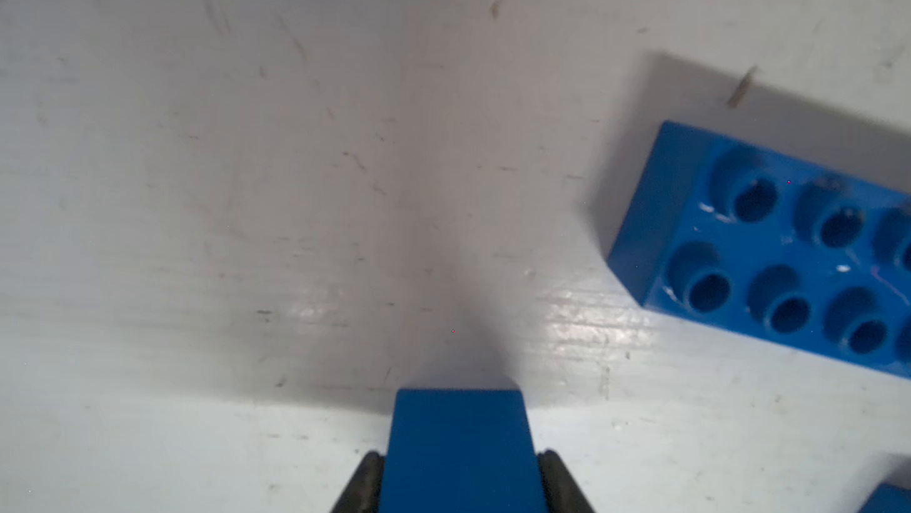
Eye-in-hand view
> If the small blue lego brick at <461, 482> slides left in the image, does the sideways gap between it and the long blue brick at <821, 249> get smaller?
No
> In photo terms, if a rope tied to the long blue brick at <821, 249> is pulled rightwards, does the long blue brick at <821, 249> move toward the centre or away from the centre?
Away from the centre
> If someone viewed this photo upside down, would the long blue brick at <821, 249> look higher than the small blue lego brick at <461, 482> to them?
No
